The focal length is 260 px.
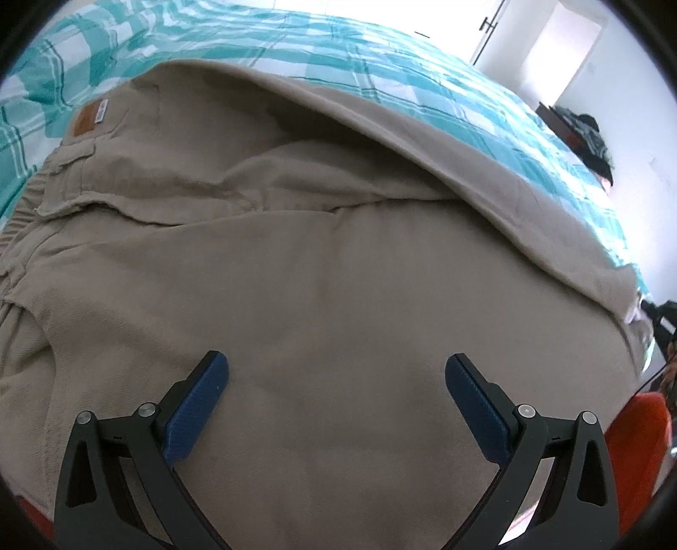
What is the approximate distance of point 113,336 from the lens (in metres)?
0.076

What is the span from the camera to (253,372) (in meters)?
0.093

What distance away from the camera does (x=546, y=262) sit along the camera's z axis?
0.169m

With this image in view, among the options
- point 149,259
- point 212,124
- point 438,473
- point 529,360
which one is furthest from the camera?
point 212,124

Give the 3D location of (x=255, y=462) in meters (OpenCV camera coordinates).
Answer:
(-0.028, 0.064, 0.072)

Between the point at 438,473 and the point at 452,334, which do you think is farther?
the point at 452,334

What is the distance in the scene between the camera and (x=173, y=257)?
10.6 cm

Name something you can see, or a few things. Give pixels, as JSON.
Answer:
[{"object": "teal checked bedspread", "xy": [381, 55]}]

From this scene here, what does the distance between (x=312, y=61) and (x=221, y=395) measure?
1.464 ft

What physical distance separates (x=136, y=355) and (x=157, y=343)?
0.011 meters

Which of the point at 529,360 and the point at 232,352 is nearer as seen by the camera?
the point at 232,352

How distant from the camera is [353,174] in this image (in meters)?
0.163

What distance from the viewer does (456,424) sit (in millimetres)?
95

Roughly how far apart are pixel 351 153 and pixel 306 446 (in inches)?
6.90

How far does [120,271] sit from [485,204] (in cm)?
23.5

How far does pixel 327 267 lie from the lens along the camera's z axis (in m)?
0.128

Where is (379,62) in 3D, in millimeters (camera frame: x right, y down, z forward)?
(88, -424, 373)

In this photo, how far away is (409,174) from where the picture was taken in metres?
0.173
